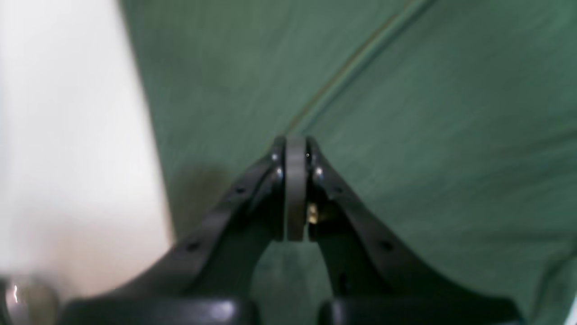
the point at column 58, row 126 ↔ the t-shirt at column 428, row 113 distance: 29.0 cm.
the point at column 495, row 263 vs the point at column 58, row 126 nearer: The point at column 58, row 126.
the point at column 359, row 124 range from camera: 20.3 cm.
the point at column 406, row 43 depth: 21.1 cm.
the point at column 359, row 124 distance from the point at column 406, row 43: 8.5 cm.
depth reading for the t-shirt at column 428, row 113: 20.9 cm.
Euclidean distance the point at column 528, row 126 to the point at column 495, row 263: 12.5 cm.
